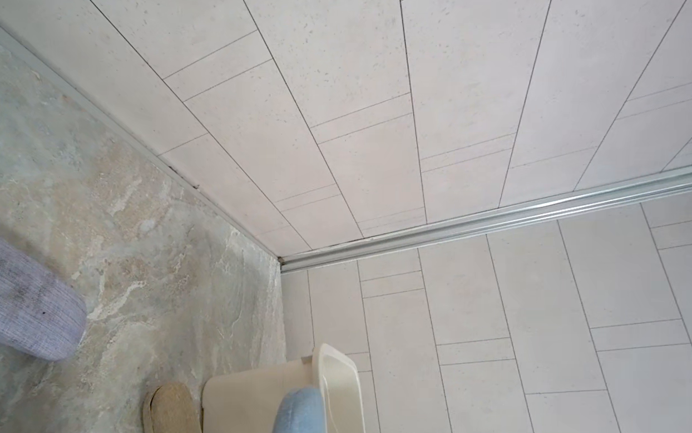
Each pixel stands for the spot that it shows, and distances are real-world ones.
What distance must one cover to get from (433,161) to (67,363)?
56.5 centimetres

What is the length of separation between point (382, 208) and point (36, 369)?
618 mm

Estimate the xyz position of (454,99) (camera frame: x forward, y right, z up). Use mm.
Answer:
(539, 128, 135)

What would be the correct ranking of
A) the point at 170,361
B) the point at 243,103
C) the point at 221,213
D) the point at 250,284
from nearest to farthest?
the point at 170,361
the point at 243,103
the point at 221,213
the point at 250,284

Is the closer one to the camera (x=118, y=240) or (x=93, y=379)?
(x=93, y=379)

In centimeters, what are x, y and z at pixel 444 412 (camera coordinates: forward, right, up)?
(72.6, 18.0, -34.9)

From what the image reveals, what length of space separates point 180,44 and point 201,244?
25.4 centimetres

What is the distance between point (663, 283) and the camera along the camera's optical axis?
74.7cm

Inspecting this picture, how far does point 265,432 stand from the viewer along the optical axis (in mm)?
403

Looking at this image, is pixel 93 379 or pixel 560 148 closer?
pixel 93 379

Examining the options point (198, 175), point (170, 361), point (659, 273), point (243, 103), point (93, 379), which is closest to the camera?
point (93, 379)

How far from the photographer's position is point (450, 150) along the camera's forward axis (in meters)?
0.64

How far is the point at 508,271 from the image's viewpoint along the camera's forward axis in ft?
2.63

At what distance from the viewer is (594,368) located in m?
0.72

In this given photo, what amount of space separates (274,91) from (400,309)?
52.2 centimetres

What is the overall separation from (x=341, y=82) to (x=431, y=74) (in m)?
0.11

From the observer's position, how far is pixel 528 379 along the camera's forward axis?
2.380 ft

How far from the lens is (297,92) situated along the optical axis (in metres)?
0.47

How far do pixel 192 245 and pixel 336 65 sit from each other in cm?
28.5

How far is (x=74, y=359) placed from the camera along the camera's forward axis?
10.76 inches

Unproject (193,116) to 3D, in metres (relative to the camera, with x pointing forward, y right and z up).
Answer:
(0.458, -0.194, 0.118)

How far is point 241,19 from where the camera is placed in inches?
14.68

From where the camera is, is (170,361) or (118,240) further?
(170,361)
